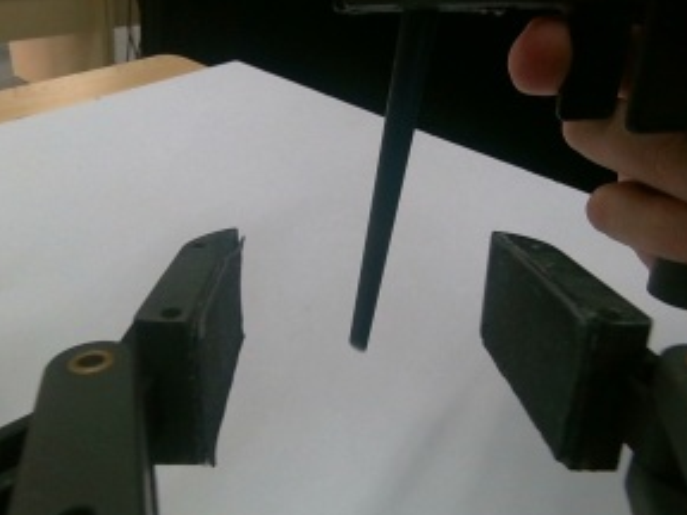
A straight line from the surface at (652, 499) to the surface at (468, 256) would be 297 millimetres long.
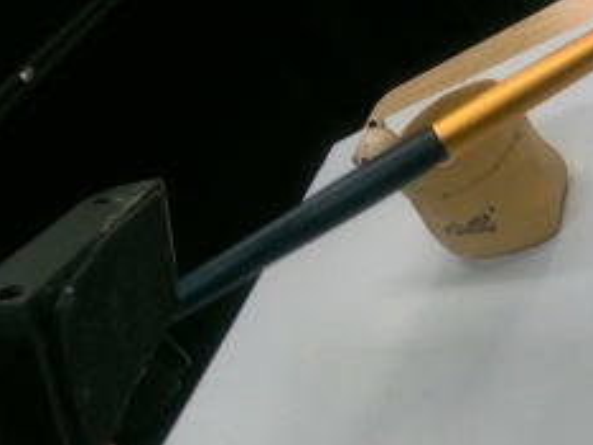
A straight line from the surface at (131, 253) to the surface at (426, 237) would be 315 millimetres long.
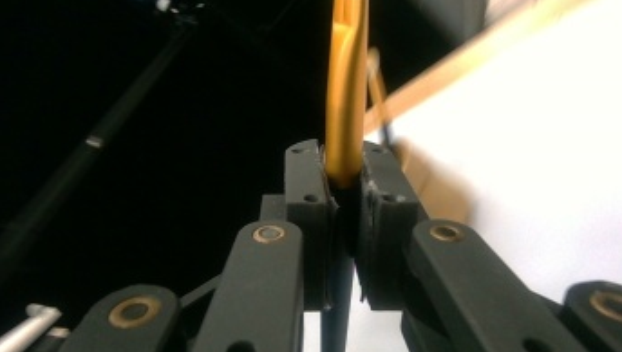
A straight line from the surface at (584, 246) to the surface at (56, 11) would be 1325 millimetres long.
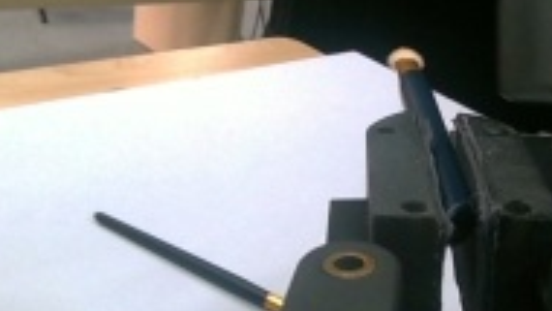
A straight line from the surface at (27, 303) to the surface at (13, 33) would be 2240 millimetres long.
